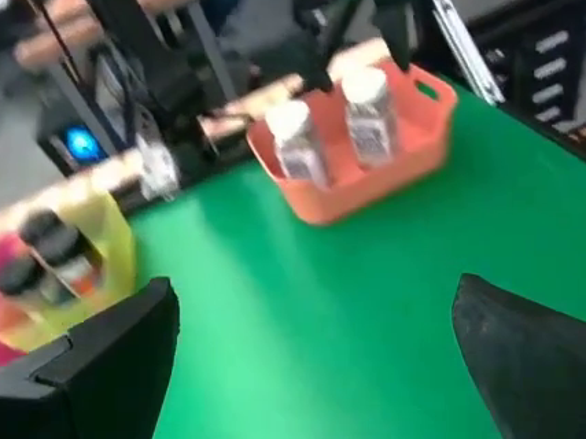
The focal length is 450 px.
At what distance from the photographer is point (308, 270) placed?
0.444 meters

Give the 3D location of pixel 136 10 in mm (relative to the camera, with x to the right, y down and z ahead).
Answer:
(-176, -235, 490)

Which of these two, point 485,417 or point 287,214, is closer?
point 485,417

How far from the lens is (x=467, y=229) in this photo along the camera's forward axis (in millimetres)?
422

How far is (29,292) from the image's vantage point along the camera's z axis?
0.413 m

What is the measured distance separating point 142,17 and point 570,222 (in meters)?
0.484

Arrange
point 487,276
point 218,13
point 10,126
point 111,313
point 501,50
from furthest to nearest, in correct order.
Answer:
point 10,126 > point 218,13 > point 501,50 > point 487,276 > point 111,313

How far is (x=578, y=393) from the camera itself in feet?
0.227

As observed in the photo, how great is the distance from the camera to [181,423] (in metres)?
0.368

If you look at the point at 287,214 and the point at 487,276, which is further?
the point at 287,214

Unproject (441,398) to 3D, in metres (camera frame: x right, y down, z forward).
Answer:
(0.107, 0.129, 0.323)

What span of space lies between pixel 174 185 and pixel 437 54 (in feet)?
1.301

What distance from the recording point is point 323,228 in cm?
47.9

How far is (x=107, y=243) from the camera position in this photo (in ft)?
1.549

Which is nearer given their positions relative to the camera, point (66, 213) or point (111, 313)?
point (111, 313)

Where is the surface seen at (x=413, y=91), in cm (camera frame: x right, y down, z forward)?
(13.9, -14.8, 51.9)

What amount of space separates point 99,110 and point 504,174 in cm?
181.0

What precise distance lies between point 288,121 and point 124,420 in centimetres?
39.6

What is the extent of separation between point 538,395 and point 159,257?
1.619ft

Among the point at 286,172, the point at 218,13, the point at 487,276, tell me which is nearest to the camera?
the point at 487,276

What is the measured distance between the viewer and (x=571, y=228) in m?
0.390

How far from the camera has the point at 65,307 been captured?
42.7cm

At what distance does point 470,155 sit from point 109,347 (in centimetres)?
48.6
